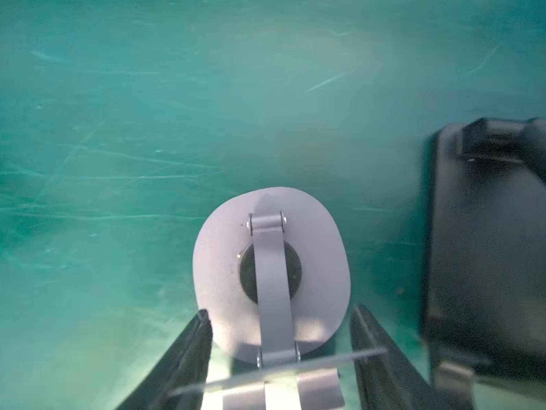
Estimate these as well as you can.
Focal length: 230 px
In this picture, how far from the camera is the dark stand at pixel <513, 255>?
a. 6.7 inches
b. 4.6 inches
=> b.
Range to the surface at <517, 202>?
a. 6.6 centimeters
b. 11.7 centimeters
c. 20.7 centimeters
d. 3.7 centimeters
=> b.
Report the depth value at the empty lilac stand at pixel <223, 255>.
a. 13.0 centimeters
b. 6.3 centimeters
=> a.
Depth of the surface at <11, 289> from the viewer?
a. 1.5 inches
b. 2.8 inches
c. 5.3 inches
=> c.
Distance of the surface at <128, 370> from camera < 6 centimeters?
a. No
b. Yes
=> a.
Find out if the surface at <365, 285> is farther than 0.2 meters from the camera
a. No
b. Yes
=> a.
